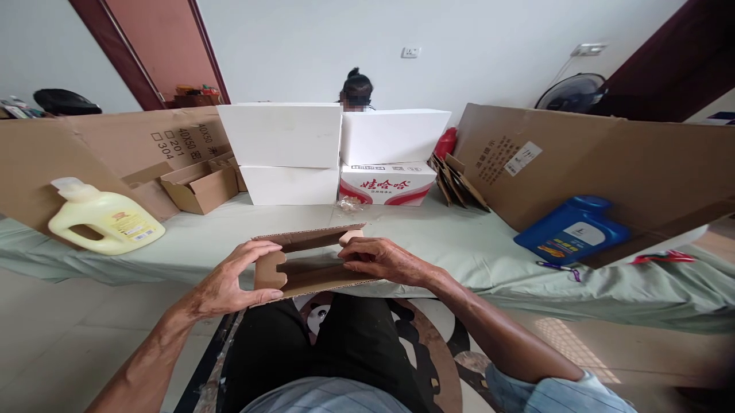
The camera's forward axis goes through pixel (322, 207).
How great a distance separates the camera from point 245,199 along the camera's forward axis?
2.623 ft

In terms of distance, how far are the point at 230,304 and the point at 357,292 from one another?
1.281 feet

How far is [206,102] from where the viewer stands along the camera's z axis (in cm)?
410.6

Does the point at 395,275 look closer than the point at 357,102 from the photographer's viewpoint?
Yes

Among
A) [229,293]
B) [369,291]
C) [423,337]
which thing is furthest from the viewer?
[423,337]

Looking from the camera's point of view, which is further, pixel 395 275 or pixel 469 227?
pixel 469 227

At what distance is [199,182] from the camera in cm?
61.0

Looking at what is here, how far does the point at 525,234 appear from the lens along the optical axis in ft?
1.87

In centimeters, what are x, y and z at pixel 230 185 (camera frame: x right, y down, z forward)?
(-39.7, -12.5, 78.4)

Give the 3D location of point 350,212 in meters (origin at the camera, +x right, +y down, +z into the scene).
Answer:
(0.111, 0.022, 0.700)

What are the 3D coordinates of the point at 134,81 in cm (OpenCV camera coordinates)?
(-156.6, -139.8, 151.1)

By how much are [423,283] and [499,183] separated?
763mm

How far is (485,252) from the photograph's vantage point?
1.802 feet

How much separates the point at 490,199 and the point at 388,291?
0.67 m

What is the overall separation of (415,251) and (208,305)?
1.742ft

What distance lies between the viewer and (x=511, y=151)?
2.095ft

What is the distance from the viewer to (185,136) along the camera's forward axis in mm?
666

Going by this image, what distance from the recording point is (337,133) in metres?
0.52

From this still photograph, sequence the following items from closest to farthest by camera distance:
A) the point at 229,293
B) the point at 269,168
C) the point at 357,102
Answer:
the point at 229,293 → the point at 269,168 → the point at 357,102

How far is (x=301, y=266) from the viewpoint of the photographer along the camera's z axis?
18.61 inches

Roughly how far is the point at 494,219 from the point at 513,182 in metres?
0.18

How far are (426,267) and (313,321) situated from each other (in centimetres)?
77.0
